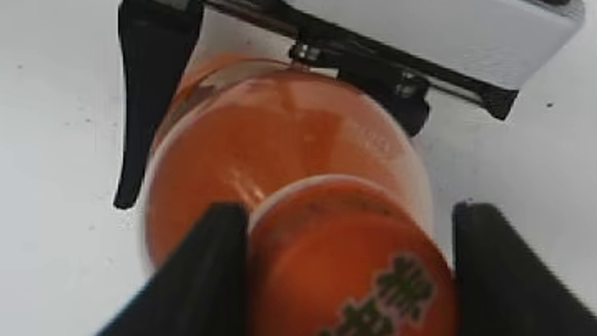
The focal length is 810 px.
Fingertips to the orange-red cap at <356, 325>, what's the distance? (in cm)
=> Something like 1.8 cm.
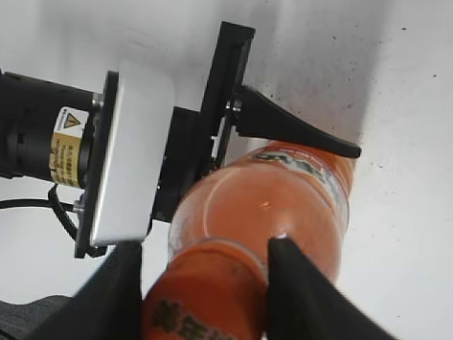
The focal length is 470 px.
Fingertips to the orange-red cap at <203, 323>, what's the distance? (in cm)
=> Something like 1.6 cm.
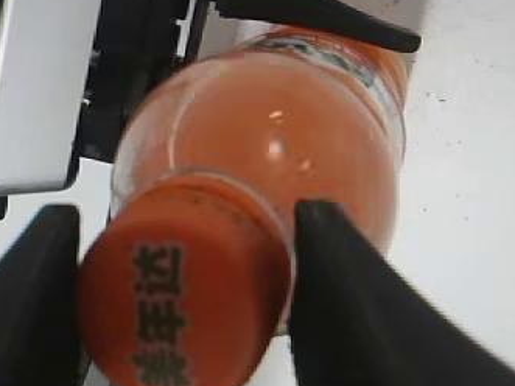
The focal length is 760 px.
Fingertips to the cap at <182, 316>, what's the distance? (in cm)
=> Something like 1.8 cm.
